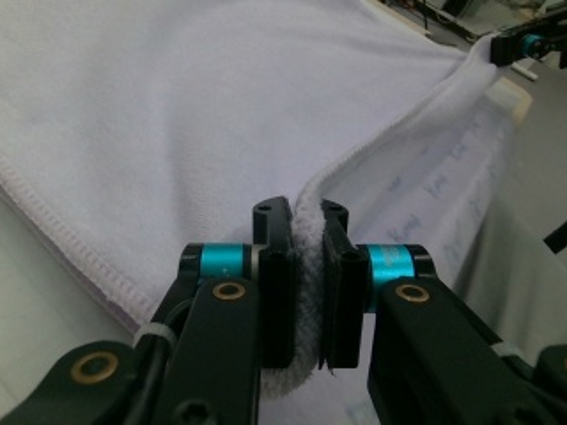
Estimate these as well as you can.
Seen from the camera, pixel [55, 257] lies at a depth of 10.5 cm.
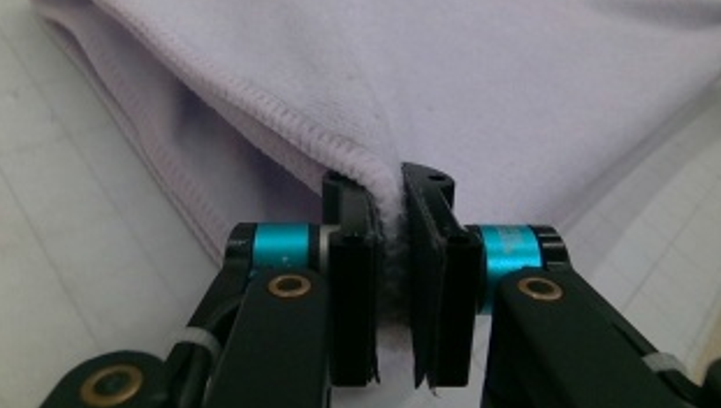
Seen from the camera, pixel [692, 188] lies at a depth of 24.9 cm.
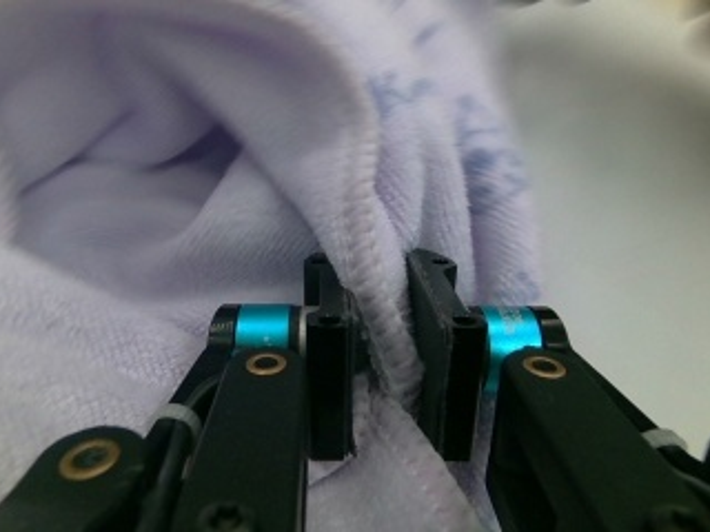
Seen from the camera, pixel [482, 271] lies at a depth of 13.7 cm.
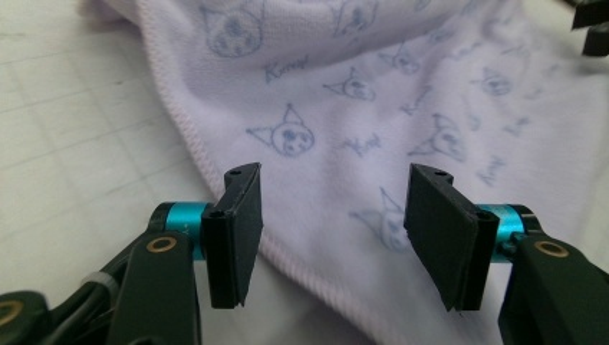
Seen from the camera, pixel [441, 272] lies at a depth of 7.6 cm.
